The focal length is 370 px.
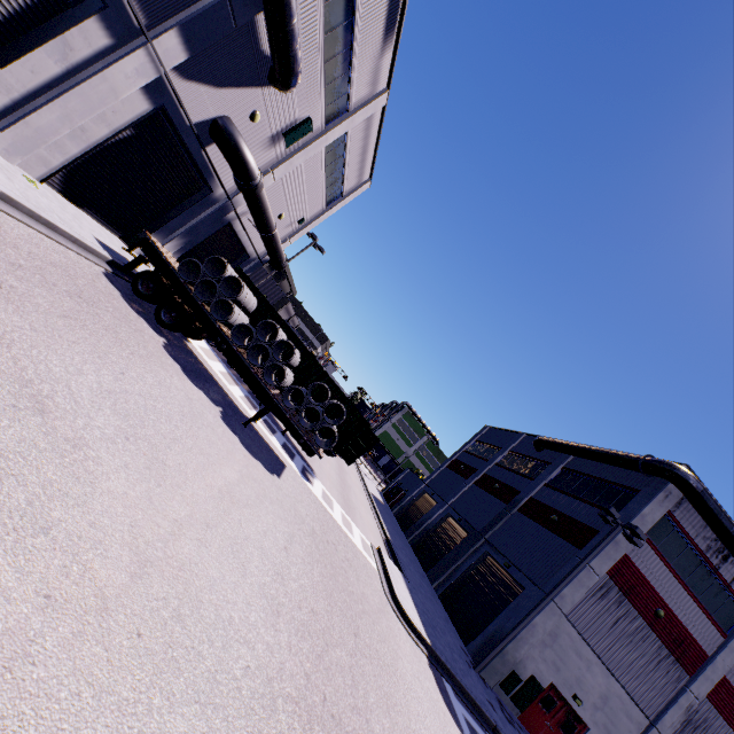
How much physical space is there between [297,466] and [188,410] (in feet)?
24.9

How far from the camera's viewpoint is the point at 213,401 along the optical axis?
38.8ft

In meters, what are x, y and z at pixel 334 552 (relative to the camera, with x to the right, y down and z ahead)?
(-1.04, 5.90, 11.69)

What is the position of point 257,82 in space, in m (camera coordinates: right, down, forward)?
(-3.98, -10.36, 13.34)

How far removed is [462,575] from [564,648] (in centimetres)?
725

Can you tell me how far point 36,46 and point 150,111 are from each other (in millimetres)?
3300

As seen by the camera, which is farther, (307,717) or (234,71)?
(234,71)

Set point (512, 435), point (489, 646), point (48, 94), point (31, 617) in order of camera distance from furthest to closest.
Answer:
point (512, 435)
point (489, 646)
point (48, 94)
point (31, 617)

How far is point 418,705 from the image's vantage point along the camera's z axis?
8.76m

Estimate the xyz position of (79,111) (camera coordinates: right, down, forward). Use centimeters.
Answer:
(-782, -694, 998)

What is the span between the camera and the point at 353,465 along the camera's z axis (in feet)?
147

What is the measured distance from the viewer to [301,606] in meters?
7.16

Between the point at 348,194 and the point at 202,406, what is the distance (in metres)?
21.3

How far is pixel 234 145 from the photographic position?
45.6 feet

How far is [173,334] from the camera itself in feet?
44.1

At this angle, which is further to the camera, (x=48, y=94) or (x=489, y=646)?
(x=489, y=646)

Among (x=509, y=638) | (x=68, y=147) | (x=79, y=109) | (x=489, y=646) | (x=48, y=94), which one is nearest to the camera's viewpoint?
(x=48, y=94)

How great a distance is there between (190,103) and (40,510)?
535 inches

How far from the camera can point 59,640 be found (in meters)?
3.04

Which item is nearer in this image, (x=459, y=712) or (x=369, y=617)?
(x=369, y=617)

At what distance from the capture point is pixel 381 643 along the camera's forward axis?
9.55 m

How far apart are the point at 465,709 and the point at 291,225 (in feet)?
84.7

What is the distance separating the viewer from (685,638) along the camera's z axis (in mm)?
18750
